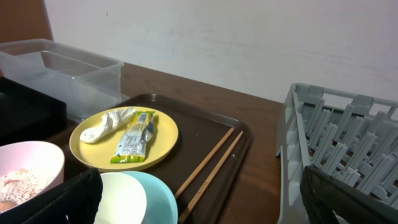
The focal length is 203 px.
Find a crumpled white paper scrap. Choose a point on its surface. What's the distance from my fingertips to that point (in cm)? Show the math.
Where the fingertips would meet: pixel (196, 185), depth: about 9.5 cm
Crumpled white paper scrap: pixel (106, 123), depth: about 36.4 cm
Ahead = object depth - fingertip depth = 36.4 - 9.5 = 26.9 cm
Right of the fingertips: about -16.4 cm
Down from the fingertips: about -1.2 cm
Distance = sqrt(ahead^2 + right^2 + down^2) = sqrt(26.9^2 + (-16.4)^2 + (-1.2)^2) = 31.5 cm
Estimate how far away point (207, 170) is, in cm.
32.7
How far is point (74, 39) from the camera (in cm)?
84.3
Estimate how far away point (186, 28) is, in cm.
61.6
